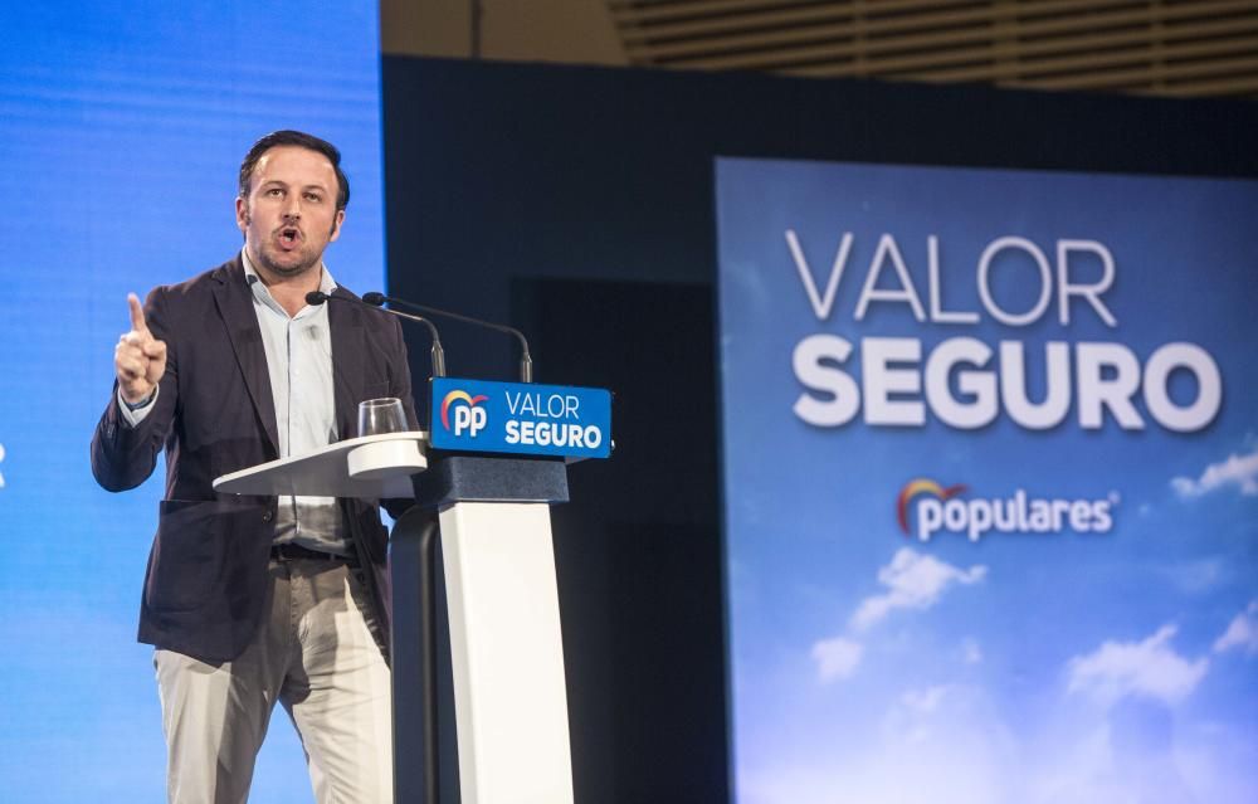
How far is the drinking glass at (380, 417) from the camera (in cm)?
460.5
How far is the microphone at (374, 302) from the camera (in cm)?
472.5
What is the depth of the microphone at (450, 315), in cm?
483.4
